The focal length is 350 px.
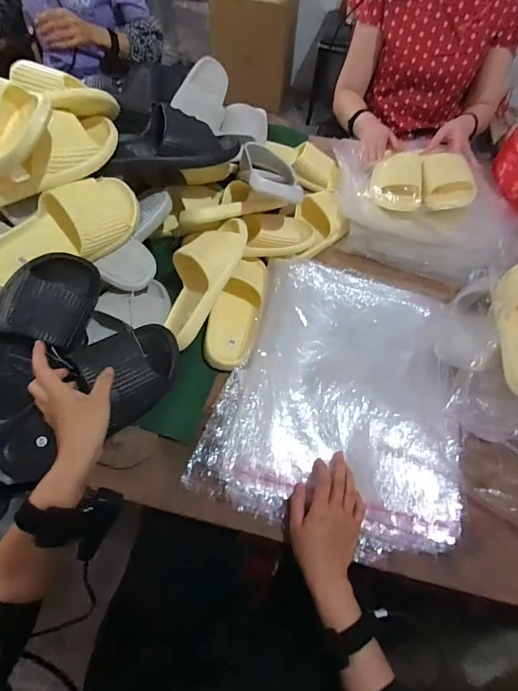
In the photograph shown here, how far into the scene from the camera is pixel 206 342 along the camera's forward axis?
0.574 m

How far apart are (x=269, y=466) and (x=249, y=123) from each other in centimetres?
73.6

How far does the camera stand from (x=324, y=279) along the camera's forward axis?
2.021 feet

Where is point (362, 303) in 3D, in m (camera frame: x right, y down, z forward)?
(0.179, -0.073, 0.609)

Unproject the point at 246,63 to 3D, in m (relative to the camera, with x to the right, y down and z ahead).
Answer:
(-0.063, -1.434, 1.794)

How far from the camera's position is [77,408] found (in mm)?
394

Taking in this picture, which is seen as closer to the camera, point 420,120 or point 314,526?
point 314,526

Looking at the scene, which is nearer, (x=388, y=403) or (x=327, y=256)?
(x=388, y=403)

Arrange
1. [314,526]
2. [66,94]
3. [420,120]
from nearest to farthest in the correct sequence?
1. [314,526]
2. [66,94]
3. [420,120]

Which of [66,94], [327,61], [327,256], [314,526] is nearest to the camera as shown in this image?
[314,526]

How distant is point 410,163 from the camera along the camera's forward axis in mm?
719

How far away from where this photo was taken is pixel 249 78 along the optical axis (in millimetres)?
1825

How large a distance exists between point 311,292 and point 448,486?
0.349 m

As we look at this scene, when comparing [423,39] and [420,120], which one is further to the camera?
[420,120]

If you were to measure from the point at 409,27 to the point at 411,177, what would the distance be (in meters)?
0.435

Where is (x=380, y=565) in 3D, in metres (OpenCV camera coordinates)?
(0.156, 0.282, 0.454)

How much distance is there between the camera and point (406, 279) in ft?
2.221

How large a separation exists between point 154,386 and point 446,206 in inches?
25.05

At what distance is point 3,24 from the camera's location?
1.034 metres

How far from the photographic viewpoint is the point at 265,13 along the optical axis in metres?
1.655

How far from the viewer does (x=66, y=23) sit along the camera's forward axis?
831mm

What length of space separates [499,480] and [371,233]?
0.474 meters

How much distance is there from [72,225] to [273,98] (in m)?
1.863
